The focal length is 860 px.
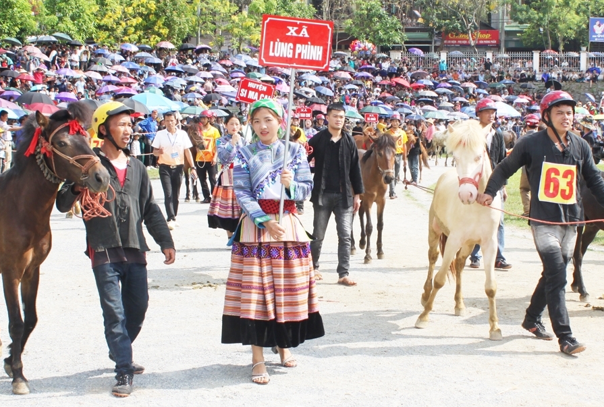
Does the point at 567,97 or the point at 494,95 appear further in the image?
the point at 494,95

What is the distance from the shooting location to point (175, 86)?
31994mm

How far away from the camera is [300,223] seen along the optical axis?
6.29 m

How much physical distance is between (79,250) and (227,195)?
3.81 m

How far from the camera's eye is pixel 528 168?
7.36 metres

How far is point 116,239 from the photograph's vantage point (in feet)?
19.3

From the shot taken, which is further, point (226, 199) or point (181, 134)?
point (181, 134)

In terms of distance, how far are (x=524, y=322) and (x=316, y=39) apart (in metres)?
3.02

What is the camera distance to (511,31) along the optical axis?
59.8 meters

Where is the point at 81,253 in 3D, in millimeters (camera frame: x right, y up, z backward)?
(-2990, -674, -11751)

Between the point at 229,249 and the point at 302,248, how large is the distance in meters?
6.07

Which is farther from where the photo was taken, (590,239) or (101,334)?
(590,239)

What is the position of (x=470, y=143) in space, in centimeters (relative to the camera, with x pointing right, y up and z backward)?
(154, 55, -785)

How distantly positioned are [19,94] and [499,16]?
141 ft

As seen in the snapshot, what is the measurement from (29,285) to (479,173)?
13.2 feet

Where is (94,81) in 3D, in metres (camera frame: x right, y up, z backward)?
(-7.83, 4.60, -32.34)

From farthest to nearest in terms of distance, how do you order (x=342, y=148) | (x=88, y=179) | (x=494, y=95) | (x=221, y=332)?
(x=494, y=95) → (x=342, y=148) → (x=221, y=332) → (x=88, y=179)

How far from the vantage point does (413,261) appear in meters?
11.7

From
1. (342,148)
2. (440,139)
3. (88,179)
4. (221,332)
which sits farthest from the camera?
(342,148)

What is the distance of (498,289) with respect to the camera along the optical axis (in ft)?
32.1

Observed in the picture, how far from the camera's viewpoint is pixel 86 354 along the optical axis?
6848 millimetres

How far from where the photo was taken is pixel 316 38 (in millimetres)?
6950

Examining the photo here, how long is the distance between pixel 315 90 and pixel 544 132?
30131 millimetres
